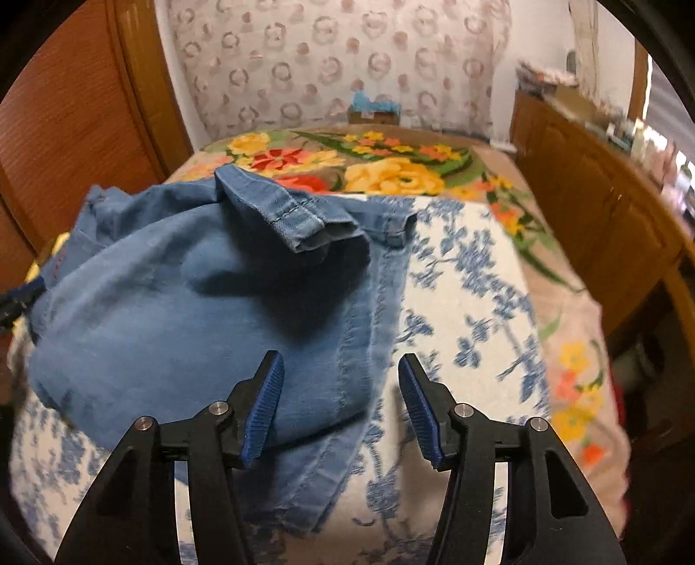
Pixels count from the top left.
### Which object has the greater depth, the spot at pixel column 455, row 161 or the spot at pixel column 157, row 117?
The spot at pixel column 157, row 117 is the more distant one.

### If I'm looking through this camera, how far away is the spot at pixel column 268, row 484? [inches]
Roughly 3.9 inches.

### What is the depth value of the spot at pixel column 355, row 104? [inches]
58.2 inches or so.

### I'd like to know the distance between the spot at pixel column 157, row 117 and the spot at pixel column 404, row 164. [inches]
I'd say 72.7 inches.

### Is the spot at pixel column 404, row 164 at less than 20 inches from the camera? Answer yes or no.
no

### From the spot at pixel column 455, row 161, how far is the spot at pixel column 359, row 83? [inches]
Around 43.0 inches, point to point.

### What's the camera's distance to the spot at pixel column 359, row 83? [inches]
Depth: 55.1 inches.

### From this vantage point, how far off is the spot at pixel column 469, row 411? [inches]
That's 2.9 inches.

